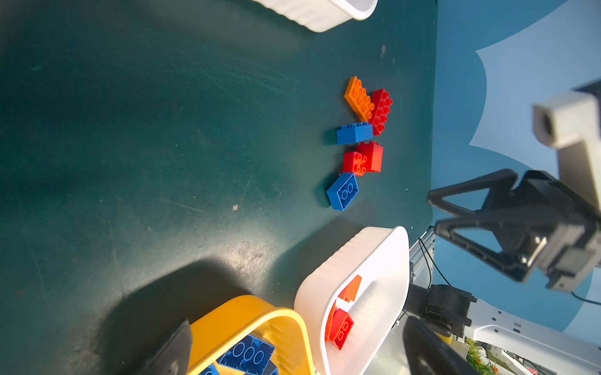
<question>Sighting down the gripper, is the blue brick located at column 343, row 190 within 0.04m of that line?</question>
<answer>nope</answer>
<question>Would a 0.1m advance of the TCP along its approach vector fall short of the blue brick located at column 343, row 190?</question>
<answer>yep</answer>
